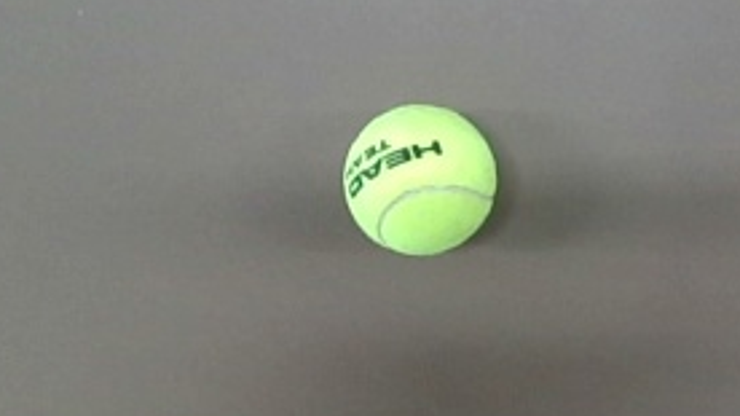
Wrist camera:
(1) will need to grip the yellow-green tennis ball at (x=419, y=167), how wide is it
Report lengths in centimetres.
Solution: 6.4 cm
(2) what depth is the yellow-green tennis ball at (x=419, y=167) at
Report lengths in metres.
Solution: 0.431 m
